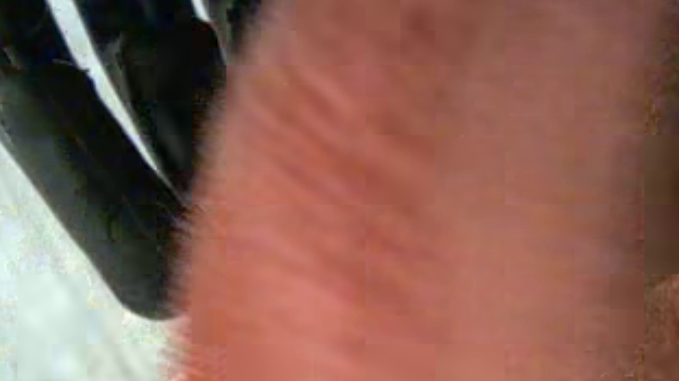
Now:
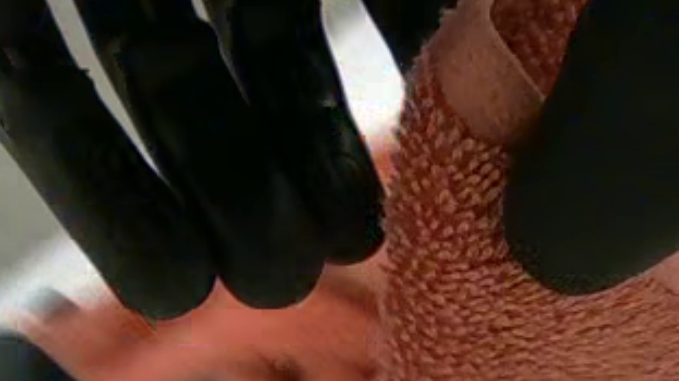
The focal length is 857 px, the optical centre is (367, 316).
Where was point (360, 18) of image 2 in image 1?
hidden
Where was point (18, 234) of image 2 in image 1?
out of view
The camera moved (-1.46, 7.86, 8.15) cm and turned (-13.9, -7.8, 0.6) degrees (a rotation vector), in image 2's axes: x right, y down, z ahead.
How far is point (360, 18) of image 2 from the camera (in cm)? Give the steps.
In image 1: hidden, so can't triangulate
Estimated depth: about 63.6 cm
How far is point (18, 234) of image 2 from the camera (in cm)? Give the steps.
In image 1: out of view, so can't triangulate
Estimated depth: about 59.4 cm
